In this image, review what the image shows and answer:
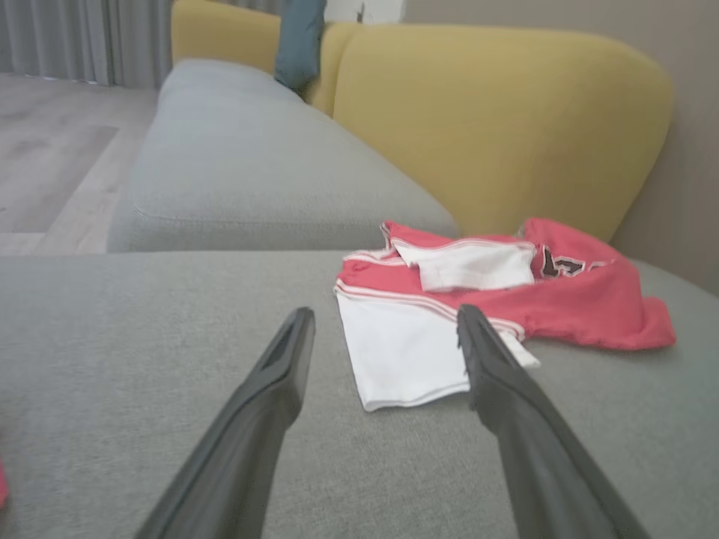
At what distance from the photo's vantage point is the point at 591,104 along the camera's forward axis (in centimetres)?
54.3

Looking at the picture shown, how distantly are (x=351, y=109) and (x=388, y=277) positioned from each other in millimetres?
1123

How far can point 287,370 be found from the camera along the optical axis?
0.08 meters

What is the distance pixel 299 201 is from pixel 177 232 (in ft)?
0.57

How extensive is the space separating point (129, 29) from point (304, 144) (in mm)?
2994

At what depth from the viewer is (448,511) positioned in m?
0.17

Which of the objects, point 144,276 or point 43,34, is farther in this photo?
point 43,34

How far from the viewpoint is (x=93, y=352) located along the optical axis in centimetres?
21.9

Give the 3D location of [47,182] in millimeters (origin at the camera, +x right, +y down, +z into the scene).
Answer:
(-1036, -290, 1254)

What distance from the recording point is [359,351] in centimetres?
24.8

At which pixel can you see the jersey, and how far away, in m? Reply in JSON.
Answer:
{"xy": [577, 308], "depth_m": 0.322}

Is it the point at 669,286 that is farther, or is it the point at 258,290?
the point at 669,286

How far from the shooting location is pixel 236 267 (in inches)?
13.35

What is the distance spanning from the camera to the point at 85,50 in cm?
276.3

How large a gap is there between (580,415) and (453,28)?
0.95 meters

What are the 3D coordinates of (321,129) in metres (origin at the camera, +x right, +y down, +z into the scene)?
(-0.102, -0.384, 1.031)

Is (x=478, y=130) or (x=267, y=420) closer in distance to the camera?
(x=267, y=420)

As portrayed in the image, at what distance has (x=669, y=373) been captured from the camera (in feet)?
0.95
